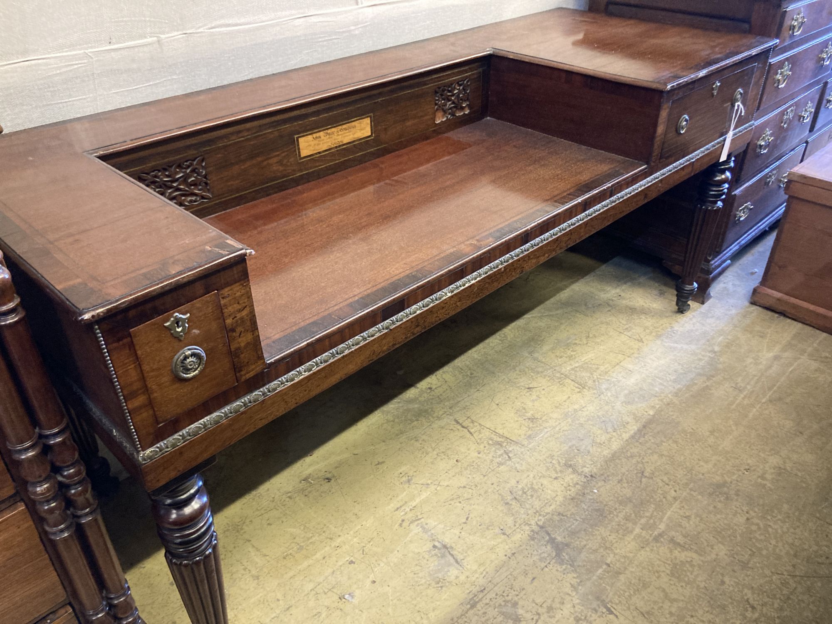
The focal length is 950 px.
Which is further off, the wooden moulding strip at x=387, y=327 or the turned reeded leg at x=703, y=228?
Probably the turned reeded leg.

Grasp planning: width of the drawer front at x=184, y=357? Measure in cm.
Something like 18cm.

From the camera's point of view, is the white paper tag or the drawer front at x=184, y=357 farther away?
the white paper tag

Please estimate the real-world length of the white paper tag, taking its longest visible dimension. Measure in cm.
17cm.

